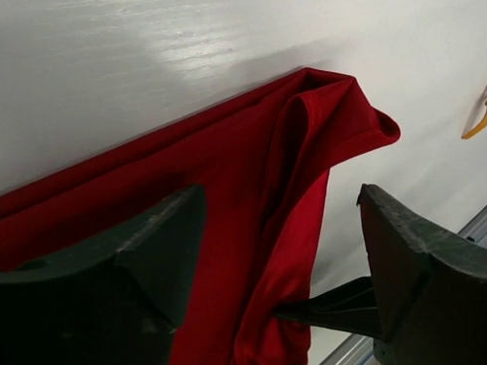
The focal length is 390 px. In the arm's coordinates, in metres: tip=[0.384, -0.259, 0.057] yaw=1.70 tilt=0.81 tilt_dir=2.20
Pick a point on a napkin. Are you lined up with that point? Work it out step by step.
Napkin: pixel (305, 122)
Where the gripper would land if lowered vertically: (225, 151)
Error right in the image: about 0.039 m
Error up in the image: about 0.005 m
Image right, in the arm's axes = (cos(yaw), sin(yaw)) = (cos(1.70), sin(1.70)) = (-0.129, 0.992)
Image up, in the arm's axes = (-sin(yaw), cos(yaw)) = (-0.992, -0.129)
Move = error right * image right + error up * image up = 0.039 * (-0.129, 0.992) + 0.005 * (-0.992, -0.129) = (-0.010, 0.038) m
New position = tip + move = (0.384, -0.259) + (-0.010, 0.038) = (0.374, -0.221) m
Length of the move = sqrt((-0.010)^2 + 0.038^2) = 0.039 m
Lined up (within 0.02 m)? 0.039 >= 0.02, so no
